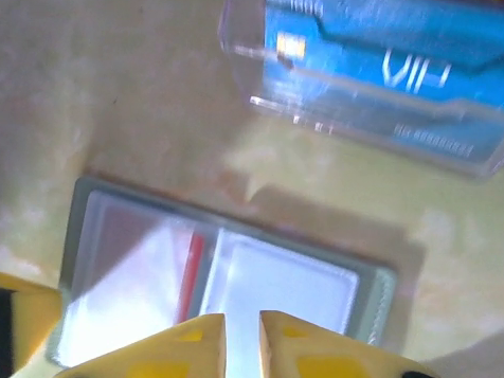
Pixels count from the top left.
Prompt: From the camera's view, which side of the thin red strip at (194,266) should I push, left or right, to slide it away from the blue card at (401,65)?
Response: Right

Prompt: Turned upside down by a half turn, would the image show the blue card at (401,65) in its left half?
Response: Yes

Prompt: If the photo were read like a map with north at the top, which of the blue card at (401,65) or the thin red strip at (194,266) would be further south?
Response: The thin red strip

